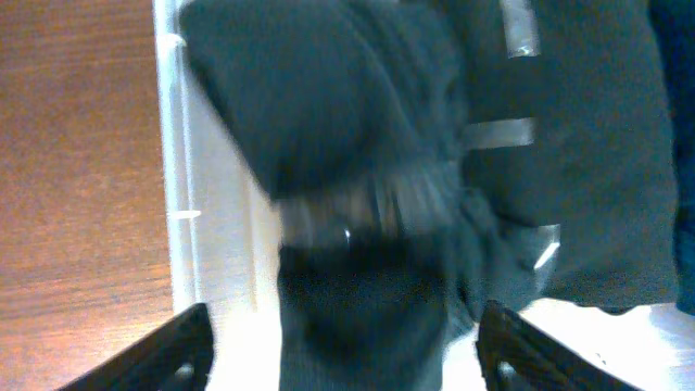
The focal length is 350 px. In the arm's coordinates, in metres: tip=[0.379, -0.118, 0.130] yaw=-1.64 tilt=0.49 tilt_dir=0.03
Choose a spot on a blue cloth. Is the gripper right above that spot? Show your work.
Blue cloth: at (677, 48)
Going straight down, the gripper lands at: (357, 255)
Offset right in the picture: about 0.163 m
Offset up in the picture: about 0.115 m
Picture right, in the arm's axes = (cos(yaw), sin(yaw)) = (cos(-1.64), sin(-1.64)) = (-0.069, -0.998)
Picture up, in the arm's axes = (-sin(yaw), cos(yaw)) = (0.998, -0.069)
Move = offset right * picture right + offset up * picture up = 0.163 * (-0.069, -0.998) + 0.115 * (0.998, -0.069) = (0.104, -0.171) m
New position = tip + move = (0.379, -0.118) + (0.104, -0.171) = (0.483, -0.289) m
Length of the move = sqrt(0.104^2 + (-0.171)^2) = 0.200 m
Lined up (within 0.02 m)? 0.200 >= 0.02, so no
